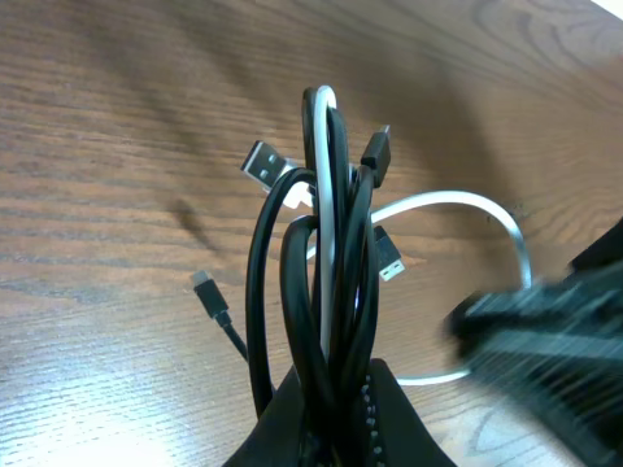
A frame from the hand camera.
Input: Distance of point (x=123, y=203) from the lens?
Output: 0.26 metres
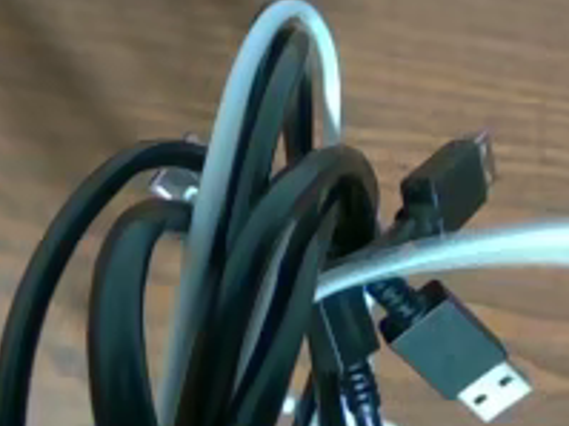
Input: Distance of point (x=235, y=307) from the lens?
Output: 0.10 metres
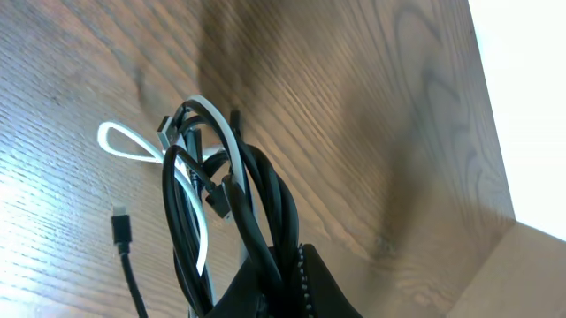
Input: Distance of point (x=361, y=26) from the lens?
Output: 0.29 metres
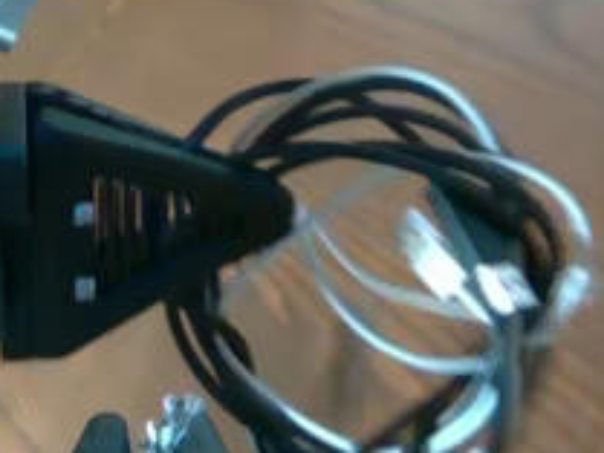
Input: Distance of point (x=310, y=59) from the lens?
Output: 0.72 metres
